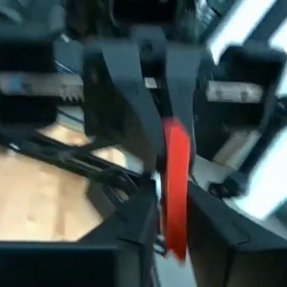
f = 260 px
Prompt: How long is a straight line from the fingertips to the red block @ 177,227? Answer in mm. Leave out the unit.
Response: 23

